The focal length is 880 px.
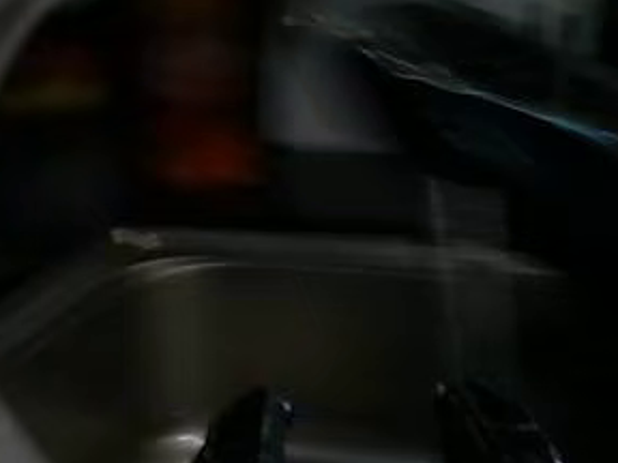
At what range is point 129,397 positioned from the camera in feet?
2.16

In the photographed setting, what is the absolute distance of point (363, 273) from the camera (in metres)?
0.66

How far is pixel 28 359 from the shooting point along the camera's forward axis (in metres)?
0.55

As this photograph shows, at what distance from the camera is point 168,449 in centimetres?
67.5

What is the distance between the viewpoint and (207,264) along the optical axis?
0.69 meters

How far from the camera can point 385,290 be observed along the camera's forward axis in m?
0.66

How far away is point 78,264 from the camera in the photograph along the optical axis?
643mm

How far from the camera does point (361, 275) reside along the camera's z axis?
0.66 meters
